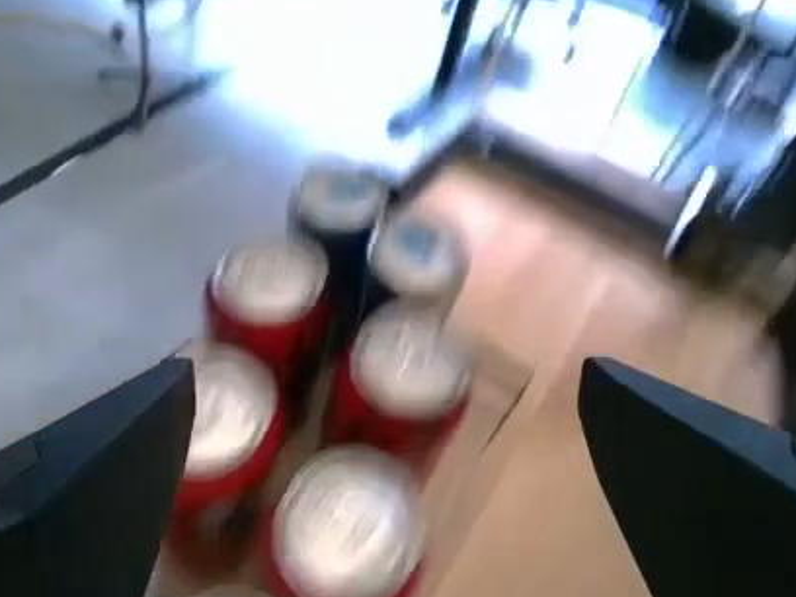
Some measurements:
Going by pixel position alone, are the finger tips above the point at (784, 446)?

Yes.

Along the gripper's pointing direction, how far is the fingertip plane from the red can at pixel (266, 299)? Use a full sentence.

Looking down the gripper's axis, the fingertips are behind the red can at pixel (266, 299) by 180 millimeters.

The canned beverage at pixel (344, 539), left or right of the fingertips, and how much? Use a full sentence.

The lateral move that lines the hand up with the canned beverage at pixel (344, 539) is 2 millimeters to the left.

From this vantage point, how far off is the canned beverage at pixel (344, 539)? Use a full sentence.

Measured from the camera, the canned beverage at pixel (344, 539) is 232 millimeters away.

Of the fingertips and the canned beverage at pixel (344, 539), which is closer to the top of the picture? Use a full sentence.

The fingertips are nearer the top of the picture than the canned beverage at pixel (344, 539).

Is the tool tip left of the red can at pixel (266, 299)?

No

